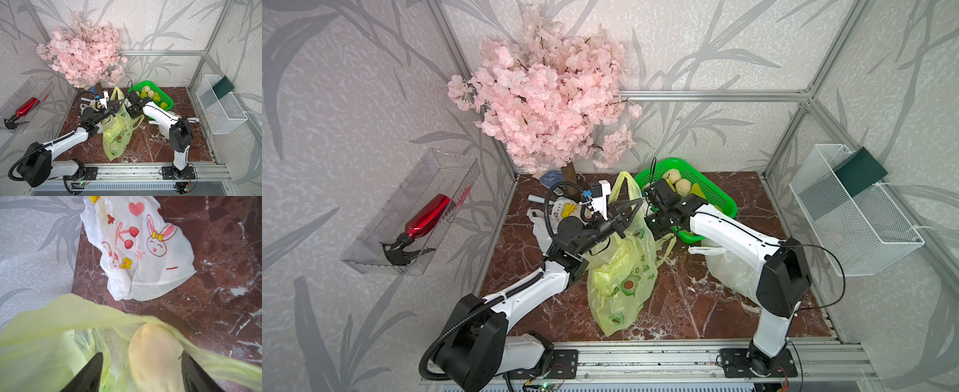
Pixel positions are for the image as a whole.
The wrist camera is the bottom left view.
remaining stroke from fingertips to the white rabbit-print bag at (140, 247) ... 20 cm
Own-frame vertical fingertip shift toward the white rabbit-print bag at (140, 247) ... Up
